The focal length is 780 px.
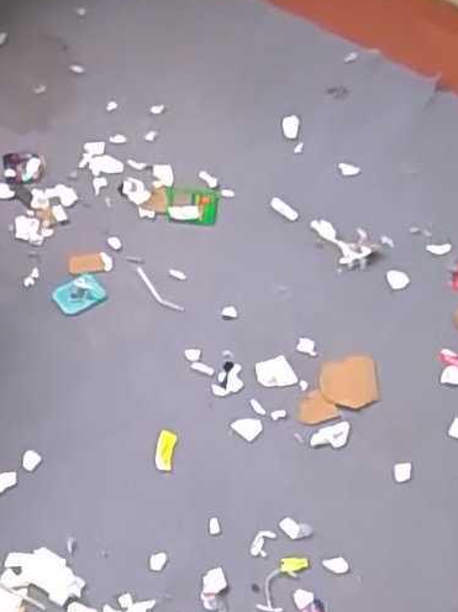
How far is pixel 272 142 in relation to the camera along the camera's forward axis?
2.016m

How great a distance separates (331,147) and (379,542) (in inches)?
38.93

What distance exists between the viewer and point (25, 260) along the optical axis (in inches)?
67.96

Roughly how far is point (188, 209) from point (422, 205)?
0.543 meters

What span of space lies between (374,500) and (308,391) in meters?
0.251

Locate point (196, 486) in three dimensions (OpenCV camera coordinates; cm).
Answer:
(-6.1, 34.9, 149.6)

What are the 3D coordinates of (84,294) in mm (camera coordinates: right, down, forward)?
(-316, -24, 1699)

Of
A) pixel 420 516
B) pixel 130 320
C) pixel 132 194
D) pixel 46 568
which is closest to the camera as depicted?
pixel 46 568

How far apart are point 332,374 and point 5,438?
68.0 centimetres

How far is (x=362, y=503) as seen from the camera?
4.953ft

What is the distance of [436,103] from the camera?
2.117m

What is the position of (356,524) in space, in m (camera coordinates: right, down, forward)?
(0.237, 0.411, 1.481)

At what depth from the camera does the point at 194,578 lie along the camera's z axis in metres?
1.385

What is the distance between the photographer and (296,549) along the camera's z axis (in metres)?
1.433

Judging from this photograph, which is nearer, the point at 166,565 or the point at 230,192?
the point at 166,565

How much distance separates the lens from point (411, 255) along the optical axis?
1858 millimetres

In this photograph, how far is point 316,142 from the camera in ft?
6.613

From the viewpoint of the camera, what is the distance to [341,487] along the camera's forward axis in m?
1.526

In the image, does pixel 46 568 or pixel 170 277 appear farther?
pixel 170 277

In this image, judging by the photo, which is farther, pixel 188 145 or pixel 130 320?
pixel 188 145

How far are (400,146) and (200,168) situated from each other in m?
0.493

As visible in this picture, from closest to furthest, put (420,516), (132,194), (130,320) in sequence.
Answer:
(420,516) < (130,320) < (132,194)

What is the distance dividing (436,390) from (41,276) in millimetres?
872
